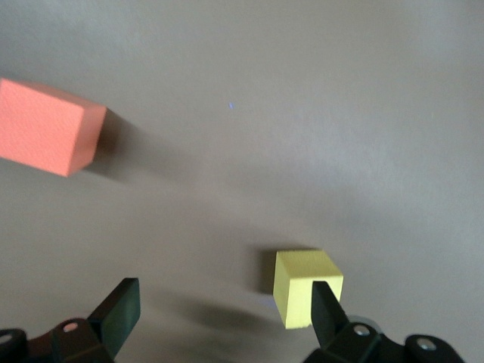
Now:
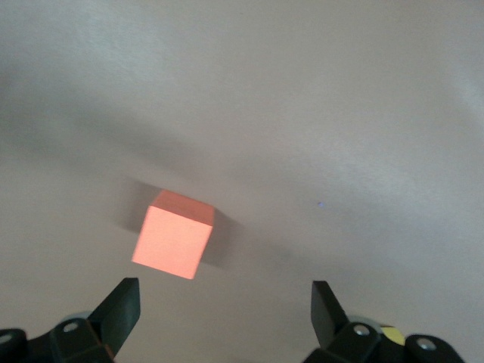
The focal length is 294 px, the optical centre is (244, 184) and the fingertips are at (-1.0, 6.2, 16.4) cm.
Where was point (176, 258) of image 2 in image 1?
[45, 148]
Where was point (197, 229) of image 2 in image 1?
[67, 111]
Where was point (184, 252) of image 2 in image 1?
[55, 141]
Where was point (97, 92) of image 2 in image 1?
out of view
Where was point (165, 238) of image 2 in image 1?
[28, 122]
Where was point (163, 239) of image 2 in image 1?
[25, 123]
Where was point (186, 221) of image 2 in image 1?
[51, 101]
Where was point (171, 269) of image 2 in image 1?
[40, 163]
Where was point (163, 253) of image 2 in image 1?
[28, 142]
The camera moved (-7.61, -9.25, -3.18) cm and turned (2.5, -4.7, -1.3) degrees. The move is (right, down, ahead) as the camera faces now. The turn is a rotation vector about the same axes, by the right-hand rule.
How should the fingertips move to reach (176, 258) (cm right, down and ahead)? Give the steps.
In image 1: (45, 148)
Lens distortion: small
Without the rotation = (45, 148) rotated by (-2.5, 4.7, 1.3) degrees = (80, 158)
Shift in y = 158 − 258 = -100 px
Pixels from centre = 158 − 184 = -26 px
Depth = (focal length × move down − pixels from centre × move ahead) ÷ shift = (294 × (-9.25) − (-26) × (-3.18)) ÷ (-100) = (-2719.5 − 82.68) ÷ (-100) = -2802.18 ÷ (-100) = 28.0 cm
Right of the camera = (x − centre x) × depth ÷ focal length = (176 − 244) × 28.0 ÷ 294 = -6.5 cm
Down from the camera = (y − centre y) × depth ÷ focal length = (258 − 184) × 28.0 ÷ 294 = 7.0 cm
From the fingertips = (right, down, depth) − fingertips = (-6.5, 7.0, 28.0) − (-1.0, 6.2, 16.4) = (-5.5, 0.8, 11.6) cm
Between the fingers? no
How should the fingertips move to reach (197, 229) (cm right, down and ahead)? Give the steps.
In image 1: (67, 111)
Lens distortion: small
Without the rotation = (67, 111) rotated by (-2.5, 4.7, 1.3) degrees = (101, 124)
Shift in y = 124 − 229 = -105 px
Pixels from centre = 124 − 184 = -60 px
Depth = (focal length × move down − pixels from centre × move ahead) ÷ shift = (294 × (-9.25) − (-60) × (-3.18)) ÷ (-105) = (-2719.5 − 190.8) ÷ (-105) = -2910.3 ÷ (-105) = 27.7 cm
Right of the camera = (x − centre x) × depth ÷ focal length = (197 − 244) × 27.7 ÷ 294 = -4.4 cm
Down from the camera = (y − centre y) × depth ÷ focal length = (229 − 184) × 27.7 ÷ 294 = 4.2 cm
From the fingertips = (right, down, depth) − fingertips = (-4.4, 4.2, 27.7) − (-1.0, 6.2, 16.4) = (-3.4, -2.0, 11.3) cm
Between the fingers? no
